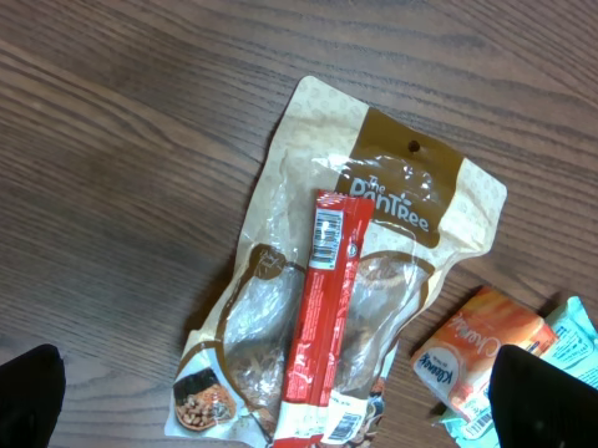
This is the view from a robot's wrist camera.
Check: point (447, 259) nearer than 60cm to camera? Yes
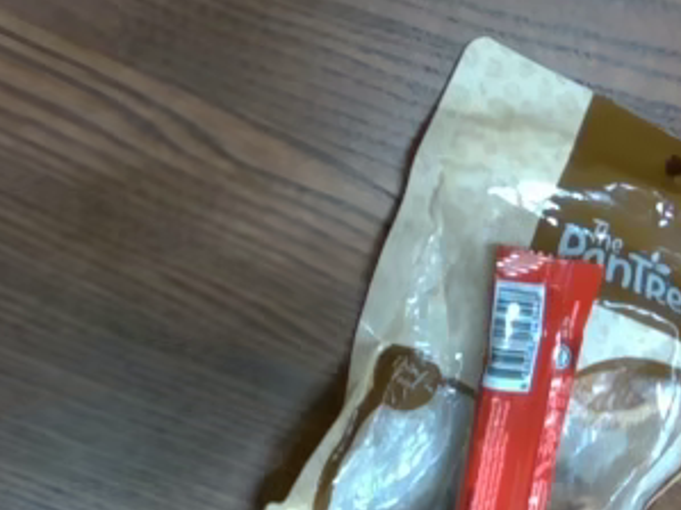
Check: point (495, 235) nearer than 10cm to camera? No
